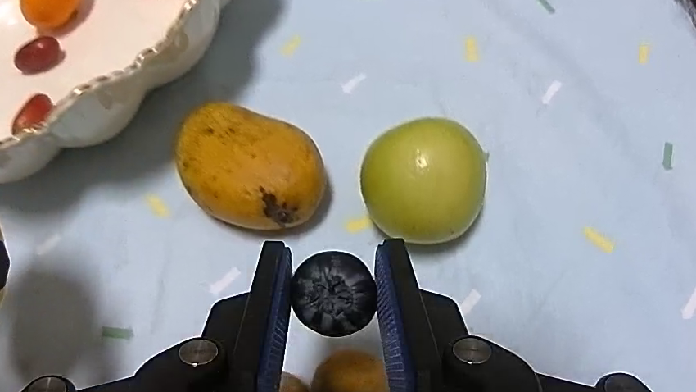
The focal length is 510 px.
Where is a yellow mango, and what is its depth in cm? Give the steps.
Position in the image: (249, 166)
Endpoints: (231, 225), (269, 117)
Size in the image = sqrt((269 - 231)**2 + (225 - 117)**2) = 114 px
Real size ~ 4.6 cm
Distance = focal length * real size / size in the image = 510 * 4.6 / 114 = 20.6 cm
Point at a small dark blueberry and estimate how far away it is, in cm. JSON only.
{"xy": [333, 290], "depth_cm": 10.5}
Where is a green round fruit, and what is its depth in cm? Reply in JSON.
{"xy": [423, 180], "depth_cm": 16.9}
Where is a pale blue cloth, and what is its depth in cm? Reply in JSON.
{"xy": [489, 18], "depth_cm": 26.2}
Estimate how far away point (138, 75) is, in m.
0.20
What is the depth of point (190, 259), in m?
0.20
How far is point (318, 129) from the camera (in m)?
0.23
